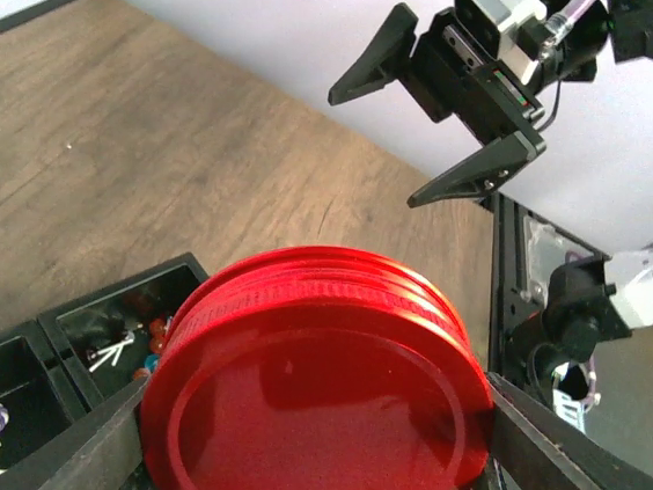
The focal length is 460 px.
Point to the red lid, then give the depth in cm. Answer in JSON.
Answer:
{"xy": [310, 360], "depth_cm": 7.7}

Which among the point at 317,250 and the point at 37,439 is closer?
the point at 317,250

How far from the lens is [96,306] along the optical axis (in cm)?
31.6

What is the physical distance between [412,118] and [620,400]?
19.56 inches

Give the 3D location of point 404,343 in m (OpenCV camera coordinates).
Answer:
(0.013, 0.016, 0.074)

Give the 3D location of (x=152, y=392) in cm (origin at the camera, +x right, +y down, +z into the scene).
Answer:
(-2.9, 2.5, 7.5)

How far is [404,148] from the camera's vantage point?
0.783m

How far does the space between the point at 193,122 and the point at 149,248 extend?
8.20 inches

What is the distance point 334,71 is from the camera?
72.0 cm

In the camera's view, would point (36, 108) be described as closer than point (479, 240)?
Yes

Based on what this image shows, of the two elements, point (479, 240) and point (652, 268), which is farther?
point (479, 240)

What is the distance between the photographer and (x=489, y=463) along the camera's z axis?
8.7 centimetres

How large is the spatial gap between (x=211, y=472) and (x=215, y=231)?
16.76 inches

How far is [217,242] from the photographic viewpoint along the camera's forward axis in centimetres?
48.4

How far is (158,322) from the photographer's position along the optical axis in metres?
0.389

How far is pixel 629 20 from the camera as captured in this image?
296 mm

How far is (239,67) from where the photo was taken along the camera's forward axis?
0.691 m

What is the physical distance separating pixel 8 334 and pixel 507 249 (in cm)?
63.4
